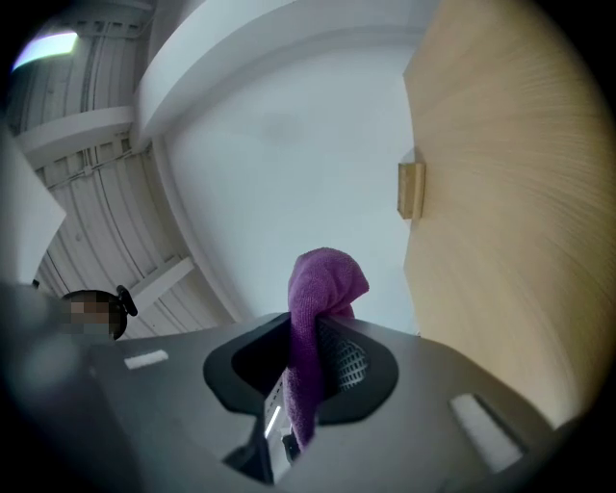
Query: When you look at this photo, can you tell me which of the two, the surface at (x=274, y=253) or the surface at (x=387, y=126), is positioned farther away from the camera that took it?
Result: My answer is the surface at (x=274, y=253).
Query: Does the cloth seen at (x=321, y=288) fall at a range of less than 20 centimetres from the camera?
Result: yes
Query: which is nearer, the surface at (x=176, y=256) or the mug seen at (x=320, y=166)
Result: I can't spot any mug.
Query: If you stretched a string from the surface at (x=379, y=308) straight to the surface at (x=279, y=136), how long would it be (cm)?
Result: About 129.9 centimetres.
